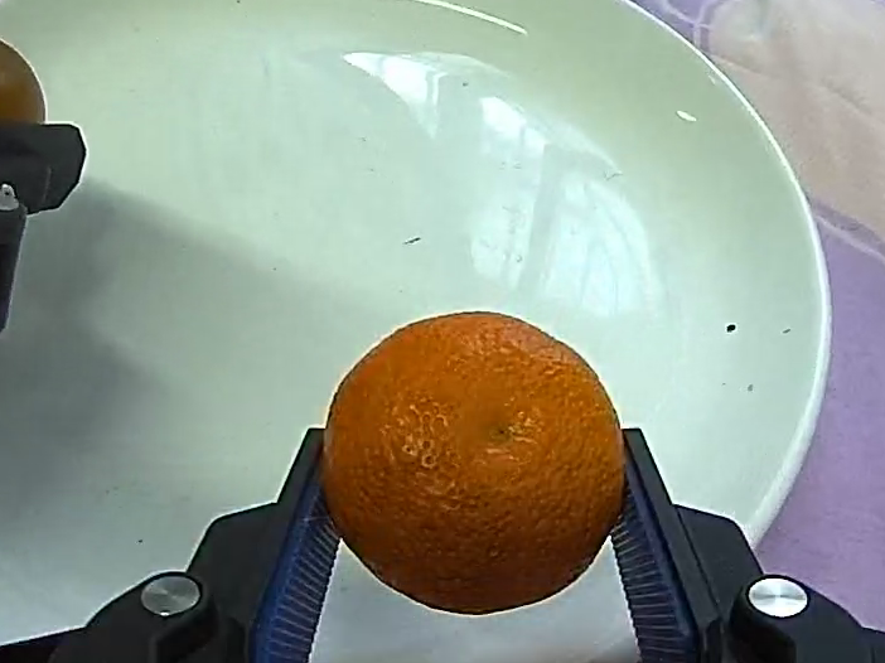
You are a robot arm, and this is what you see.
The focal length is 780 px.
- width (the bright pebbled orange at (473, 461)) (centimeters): 4
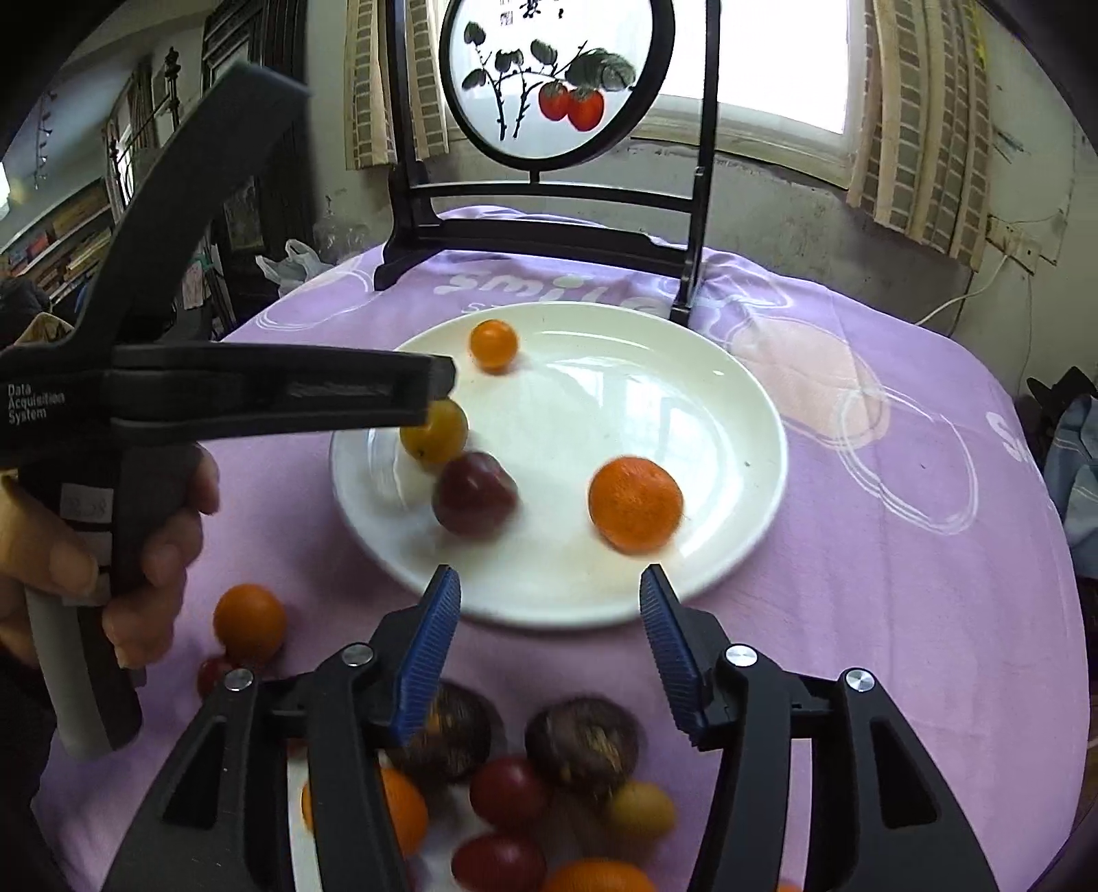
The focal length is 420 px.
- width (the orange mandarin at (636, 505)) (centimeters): 4
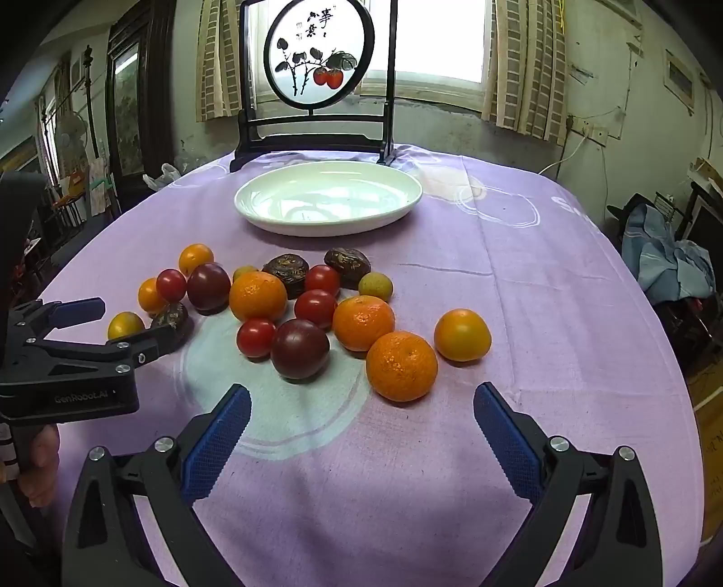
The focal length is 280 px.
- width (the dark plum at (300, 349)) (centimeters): 4
